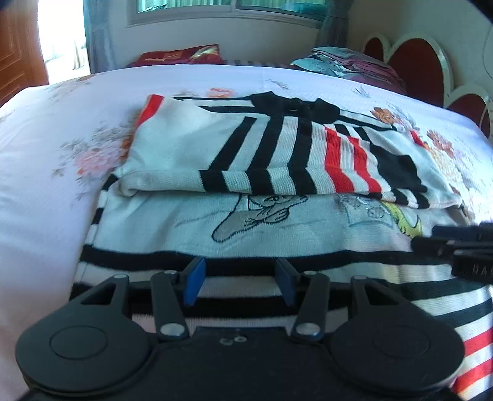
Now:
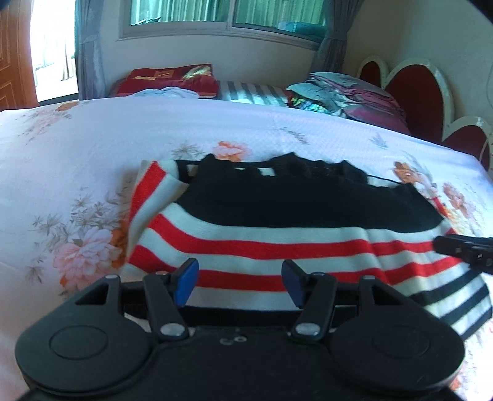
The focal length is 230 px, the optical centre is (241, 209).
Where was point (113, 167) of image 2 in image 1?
[126, 107]
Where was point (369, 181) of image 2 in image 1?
[341, 114]
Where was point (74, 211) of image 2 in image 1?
[94, 134]
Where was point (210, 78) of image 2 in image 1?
[216, 57]
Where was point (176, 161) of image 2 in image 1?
[174, 97]
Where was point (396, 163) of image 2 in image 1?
[375, 108]
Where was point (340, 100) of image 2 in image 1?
[339, 70]
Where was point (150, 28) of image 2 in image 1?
[157, 14]
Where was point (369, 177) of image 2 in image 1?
[341, 111]
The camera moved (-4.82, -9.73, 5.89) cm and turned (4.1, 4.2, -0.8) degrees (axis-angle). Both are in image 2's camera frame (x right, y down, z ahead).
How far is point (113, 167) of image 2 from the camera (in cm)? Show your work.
Same point in image 1: (126, 107)
Lens distortion: too large to triangulate
Depth by eye ≈ 26.8 cm
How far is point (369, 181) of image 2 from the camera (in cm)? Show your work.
Same point in image 1: (341, 114)
Lens distortion: too large to triangulate
Depth by eye ≈ 31.6 cm
